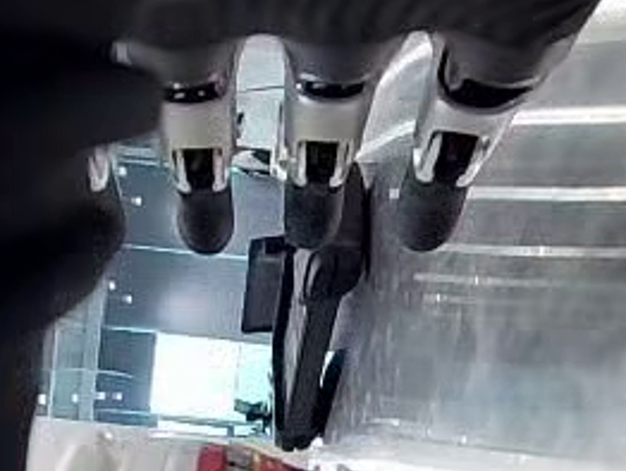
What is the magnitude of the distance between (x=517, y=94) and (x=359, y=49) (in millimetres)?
27

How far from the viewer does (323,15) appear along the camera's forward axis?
92mm

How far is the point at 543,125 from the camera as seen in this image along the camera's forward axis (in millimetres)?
236

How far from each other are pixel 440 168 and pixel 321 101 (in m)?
0.028

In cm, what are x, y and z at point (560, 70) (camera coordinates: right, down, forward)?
(6.6, -4.3, 23.0)

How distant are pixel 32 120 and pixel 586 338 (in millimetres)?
169

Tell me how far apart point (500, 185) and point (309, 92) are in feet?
0.400

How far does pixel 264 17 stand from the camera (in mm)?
91

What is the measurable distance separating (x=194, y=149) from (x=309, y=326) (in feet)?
1.066

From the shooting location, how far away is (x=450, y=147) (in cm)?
15.1

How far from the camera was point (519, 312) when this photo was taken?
233 millimetres

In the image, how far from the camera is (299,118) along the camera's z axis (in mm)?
167

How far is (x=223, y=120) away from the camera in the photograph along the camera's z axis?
0.527 feet

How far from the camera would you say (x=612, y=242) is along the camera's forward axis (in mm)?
188

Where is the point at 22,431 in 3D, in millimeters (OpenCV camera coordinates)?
(-26, 17, 60)

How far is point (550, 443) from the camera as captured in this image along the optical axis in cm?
19.9

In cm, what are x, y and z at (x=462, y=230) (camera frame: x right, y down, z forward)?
(5.5, 0.0, 29.3)

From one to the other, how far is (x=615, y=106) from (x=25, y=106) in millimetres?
173
